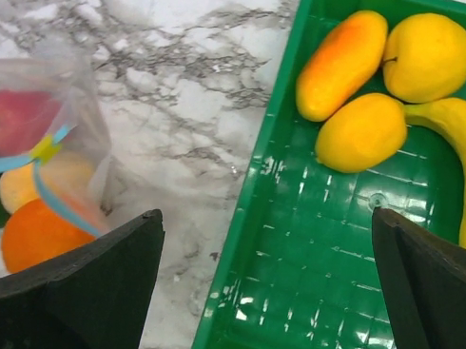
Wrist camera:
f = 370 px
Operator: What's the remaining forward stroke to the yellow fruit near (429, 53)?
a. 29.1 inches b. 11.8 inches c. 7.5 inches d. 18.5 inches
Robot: c. 7.5 inches
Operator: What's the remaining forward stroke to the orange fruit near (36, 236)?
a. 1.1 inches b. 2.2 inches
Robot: b. 2.2 inches
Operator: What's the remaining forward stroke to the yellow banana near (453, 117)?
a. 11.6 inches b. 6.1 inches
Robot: b. 6.1 inches
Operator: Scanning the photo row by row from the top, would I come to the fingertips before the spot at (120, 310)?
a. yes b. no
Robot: a. yes
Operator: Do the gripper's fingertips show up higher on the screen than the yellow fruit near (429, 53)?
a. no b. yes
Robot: a. no
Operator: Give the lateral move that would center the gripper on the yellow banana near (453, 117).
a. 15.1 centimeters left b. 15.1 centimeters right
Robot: b. 15.1 centimeters right
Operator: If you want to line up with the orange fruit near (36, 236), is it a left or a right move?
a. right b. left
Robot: b. left
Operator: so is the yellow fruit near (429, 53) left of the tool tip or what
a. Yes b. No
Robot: b. No
